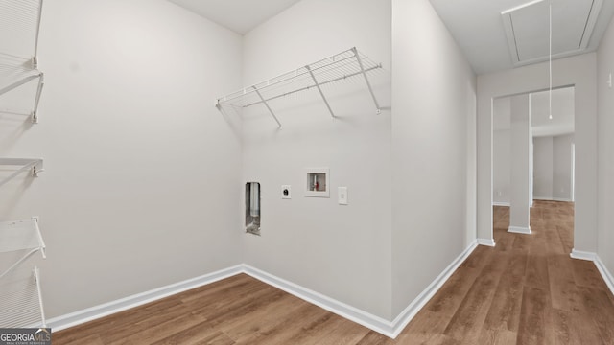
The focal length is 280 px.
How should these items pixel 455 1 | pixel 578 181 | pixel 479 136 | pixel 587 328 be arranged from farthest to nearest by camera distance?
1. pixel 479 136
2. pixel 578 181
3. pixel 455 1
4. pixel 587 328

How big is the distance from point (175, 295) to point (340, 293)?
1.38m

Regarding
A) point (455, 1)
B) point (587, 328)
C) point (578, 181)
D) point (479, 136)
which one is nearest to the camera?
point (587, 328)

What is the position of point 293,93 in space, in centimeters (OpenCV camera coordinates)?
(-12, -69, 247)

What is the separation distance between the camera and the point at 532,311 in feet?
6.92

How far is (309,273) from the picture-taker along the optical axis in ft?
7.64

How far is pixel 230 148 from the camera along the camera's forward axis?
2854 millimetres

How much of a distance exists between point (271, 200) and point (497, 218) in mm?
6057

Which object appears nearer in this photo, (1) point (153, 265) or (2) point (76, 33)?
(2) point (76, 33)

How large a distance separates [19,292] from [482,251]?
4543 mm

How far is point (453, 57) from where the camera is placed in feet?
9.87

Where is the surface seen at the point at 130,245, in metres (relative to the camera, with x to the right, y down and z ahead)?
(-1.36, 0.57, 2.17)

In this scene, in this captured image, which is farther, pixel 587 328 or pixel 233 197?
pixel 233 197

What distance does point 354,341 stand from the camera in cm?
173

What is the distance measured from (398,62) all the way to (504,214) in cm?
710

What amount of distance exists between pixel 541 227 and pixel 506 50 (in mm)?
3834

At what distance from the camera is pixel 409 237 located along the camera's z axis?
6.65 feet

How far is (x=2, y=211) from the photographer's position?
1.66 metres

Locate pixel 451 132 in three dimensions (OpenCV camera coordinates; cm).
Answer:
(152, -42, 297)

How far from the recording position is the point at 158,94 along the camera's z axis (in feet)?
7.62

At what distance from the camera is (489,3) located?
237cm

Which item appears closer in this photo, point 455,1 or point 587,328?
point 587,328

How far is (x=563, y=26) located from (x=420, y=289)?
2.85 meters
